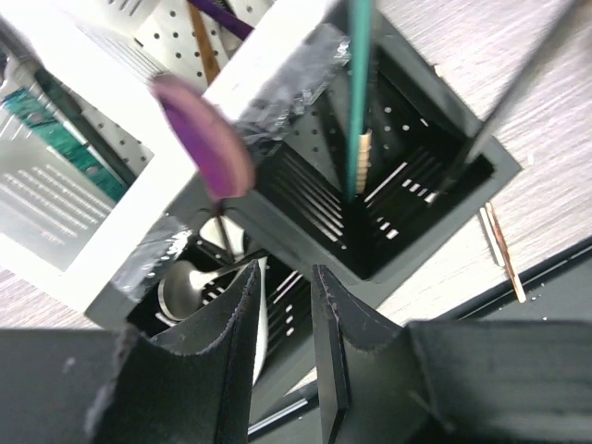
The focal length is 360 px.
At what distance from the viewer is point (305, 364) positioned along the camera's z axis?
0.191 m

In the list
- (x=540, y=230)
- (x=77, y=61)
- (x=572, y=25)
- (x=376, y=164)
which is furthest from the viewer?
(x=540, y=230)

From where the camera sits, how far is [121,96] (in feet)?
0.482

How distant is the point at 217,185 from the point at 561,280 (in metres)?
0.348

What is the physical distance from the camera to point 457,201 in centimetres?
17.1

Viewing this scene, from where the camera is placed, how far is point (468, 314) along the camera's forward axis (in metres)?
0.343

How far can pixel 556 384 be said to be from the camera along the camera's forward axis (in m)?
0.031

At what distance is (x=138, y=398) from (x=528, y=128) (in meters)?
0.347

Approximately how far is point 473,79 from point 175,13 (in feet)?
0.748

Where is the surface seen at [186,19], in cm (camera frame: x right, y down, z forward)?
(-7.8, -14.4, 25.4)

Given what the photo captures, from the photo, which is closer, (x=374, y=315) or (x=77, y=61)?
(x=374, y=315)

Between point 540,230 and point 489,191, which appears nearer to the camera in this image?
point 489,191

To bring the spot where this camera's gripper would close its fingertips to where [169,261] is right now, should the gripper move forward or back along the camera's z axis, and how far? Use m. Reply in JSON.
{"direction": "forward", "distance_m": 0.022}

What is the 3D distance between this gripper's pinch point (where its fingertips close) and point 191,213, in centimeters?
5.2

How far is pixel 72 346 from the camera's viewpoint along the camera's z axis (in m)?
0.032

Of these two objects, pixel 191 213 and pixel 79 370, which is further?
pixel 191 213

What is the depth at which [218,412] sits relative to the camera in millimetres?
61

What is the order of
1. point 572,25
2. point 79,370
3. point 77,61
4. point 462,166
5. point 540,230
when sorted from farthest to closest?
point 540,230
point 462,166
point 77,61
point 572,25
point 79,370

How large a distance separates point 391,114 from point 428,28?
0.068m

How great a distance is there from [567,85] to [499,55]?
0.065 m

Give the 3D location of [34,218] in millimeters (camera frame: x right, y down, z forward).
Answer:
(-134, -3, 184)

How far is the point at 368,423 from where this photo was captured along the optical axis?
0.189 ft

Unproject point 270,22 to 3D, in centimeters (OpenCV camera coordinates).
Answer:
(-1.0, -8.1, 14.4)

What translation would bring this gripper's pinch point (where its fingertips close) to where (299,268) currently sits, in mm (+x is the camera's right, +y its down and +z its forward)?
(5, 3, 25)

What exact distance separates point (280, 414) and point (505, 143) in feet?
1.068

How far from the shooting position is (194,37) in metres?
0.257

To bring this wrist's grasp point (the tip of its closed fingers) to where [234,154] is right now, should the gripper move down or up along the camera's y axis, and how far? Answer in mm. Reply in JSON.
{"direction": "up", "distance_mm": 44}
